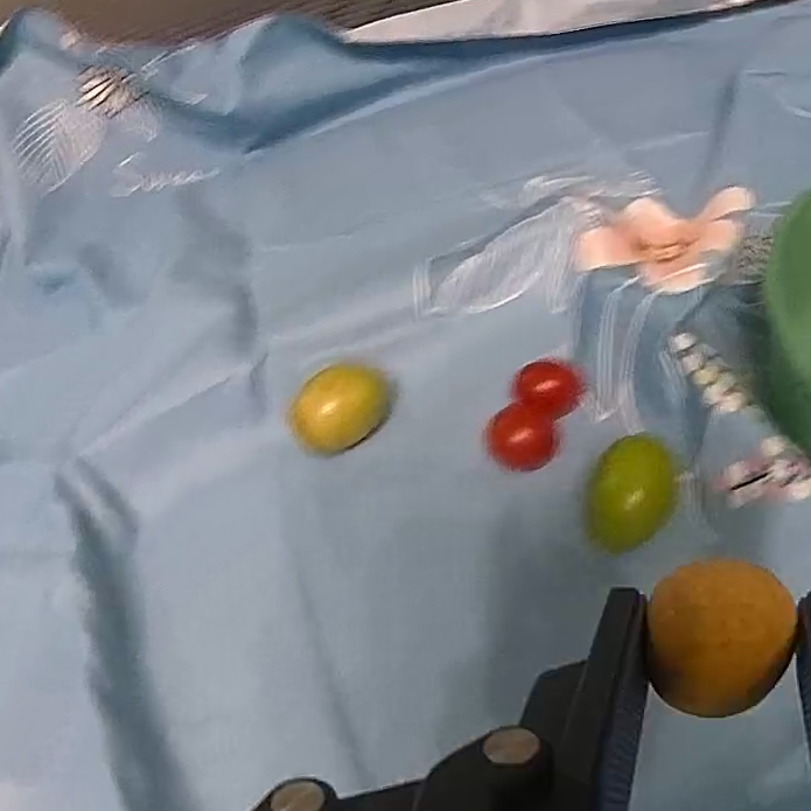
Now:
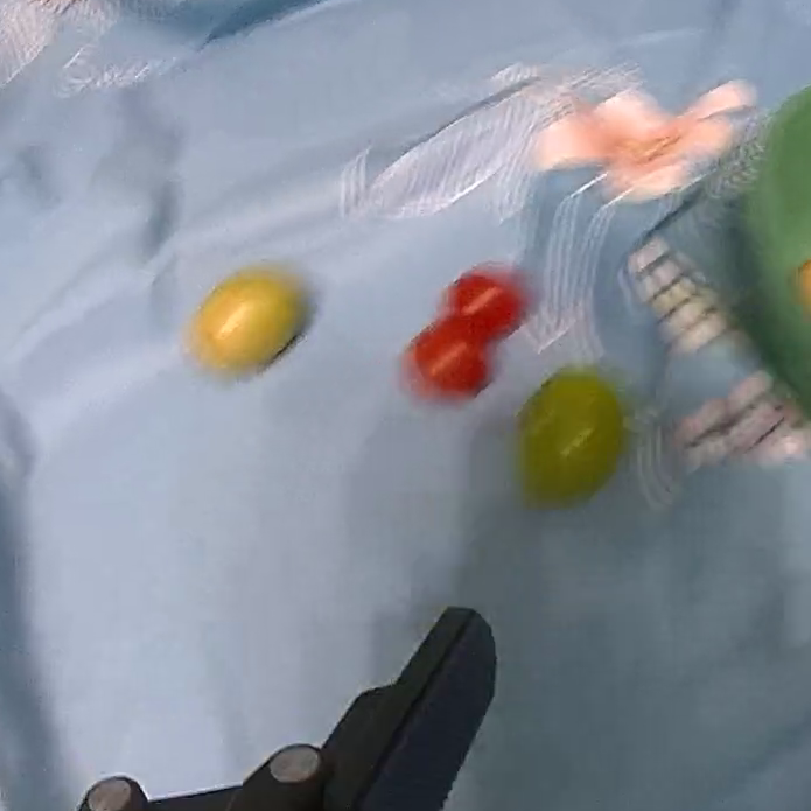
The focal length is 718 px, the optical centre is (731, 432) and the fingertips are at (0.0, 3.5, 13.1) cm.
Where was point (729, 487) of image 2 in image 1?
[761, 526]
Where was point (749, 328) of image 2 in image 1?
[767, 398]
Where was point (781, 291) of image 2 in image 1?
[792, 363]
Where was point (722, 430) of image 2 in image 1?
[752, 481]
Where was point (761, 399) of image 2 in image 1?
[780, 457]
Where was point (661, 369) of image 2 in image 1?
[699, 434]
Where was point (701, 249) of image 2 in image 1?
[723, 334]
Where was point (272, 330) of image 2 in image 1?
[364, 413]
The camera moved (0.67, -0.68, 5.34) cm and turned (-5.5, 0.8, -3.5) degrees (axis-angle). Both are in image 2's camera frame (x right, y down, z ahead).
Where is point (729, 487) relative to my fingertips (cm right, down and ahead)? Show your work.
Match in image 1: (761, 526)
Lens distortion: small
Corrected for the turn = (761, 526) rotated by (5.5, -0.8, 3.5) degrees = (747, 458)
Parallax in y = 458 - 487 = -29 px
Pixels from centre = 458 - 432 = 26 px
Depth = (focal length × move down - pixels from centre × move ahead) / parallax = (718 × (-0.68) - 26 × 5.34) / (-29) = (-488.24 - 138.84) / (-29) = -627.08 / (-29) = 21.6 cm
Right of the camera = (x - centre x) × depth / focal length = (729 - 731) × 21.6 / 718 = -0.1 cm
Down from the camera = (y - centre y) × depth / focal length = (487 - 432) × 21.6 / 718 = 1.7 cm
From the fingertips = (right, down, depth) - fingertips = (-0.1, 1.7, 21.6) - (0.0, 3.5, 13.1) = (-0.1, -1.8, 8.5) cm
Between the fingers? no
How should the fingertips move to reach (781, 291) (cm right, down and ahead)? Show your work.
Match in image 1: (792, 363)
Lens distortion: too large to triangulate
Depth ≈ 18.0 cm
Right of the camera = (x - centre x) × depth / focal length = (781 - 731) × 18.0 / 718 = 1.3 cm
Down from the camera = (y - centre y) × depth / focal length = (291 - 432) × 18.0 / 718 = -3.5 cm
From the fingertips = (right, down, depth) - fingertips = (1.3, -3.5, 18.0) - (0.0, 3.5, 13.1) = (1.3, -7.0, 4.9) cm
Between the fingers? no
